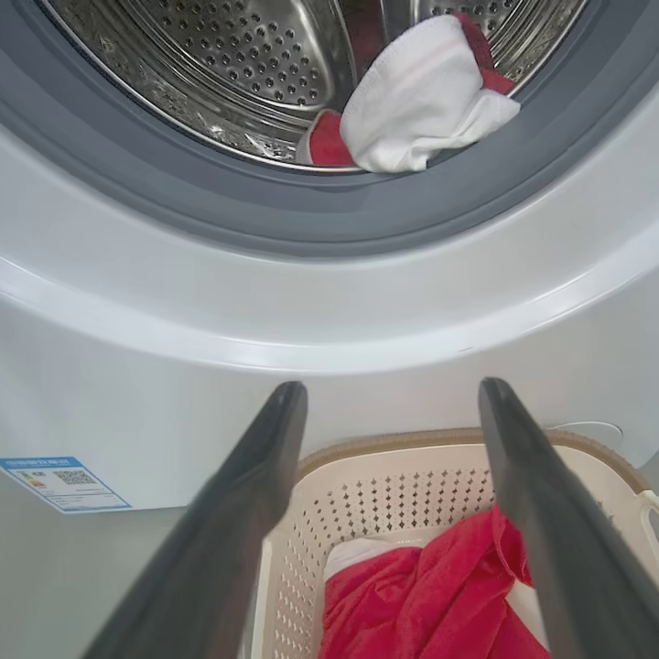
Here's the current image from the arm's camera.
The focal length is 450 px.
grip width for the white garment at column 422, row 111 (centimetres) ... 6.6
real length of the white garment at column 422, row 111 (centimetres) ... 9.2
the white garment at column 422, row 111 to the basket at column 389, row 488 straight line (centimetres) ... 30.9
